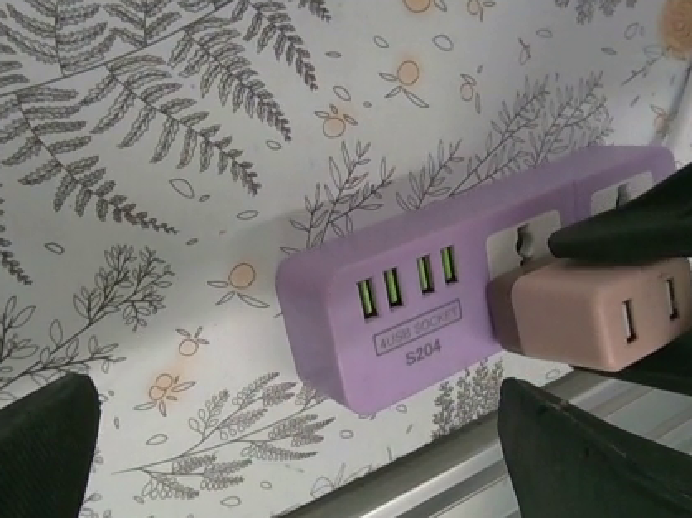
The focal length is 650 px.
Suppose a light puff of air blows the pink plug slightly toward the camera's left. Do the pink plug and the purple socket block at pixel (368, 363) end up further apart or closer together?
Closer together
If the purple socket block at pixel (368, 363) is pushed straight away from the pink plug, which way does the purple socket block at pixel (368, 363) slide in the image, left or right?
Left
